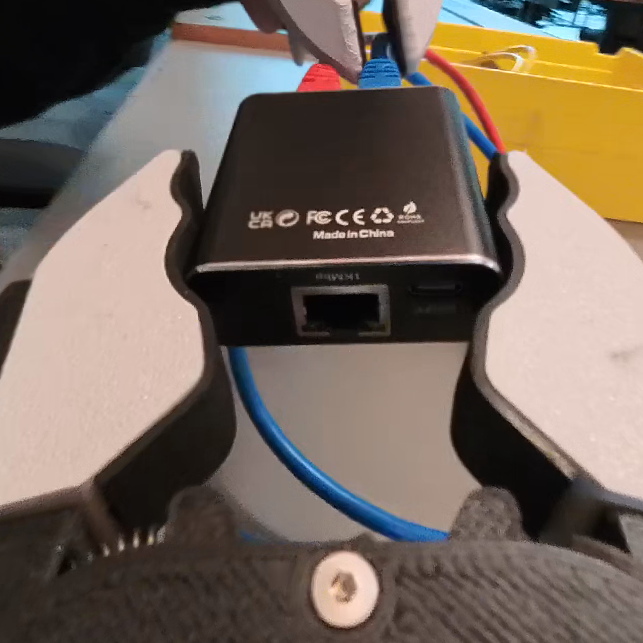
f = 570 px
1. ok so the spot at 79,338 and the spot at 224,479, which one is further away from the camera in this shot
The spot at 224,479.
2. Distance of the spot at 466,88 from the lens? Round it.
About 0.26 metres.
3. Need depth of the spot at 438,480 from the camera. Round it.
About 0.22 metres.
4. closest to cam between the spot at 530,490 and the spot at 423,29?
The spot at 530,490.
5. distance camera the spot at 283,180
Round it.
About 0.10 metres.
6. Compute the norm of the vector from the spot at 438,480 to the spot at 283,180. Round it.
About 0.15 metres.
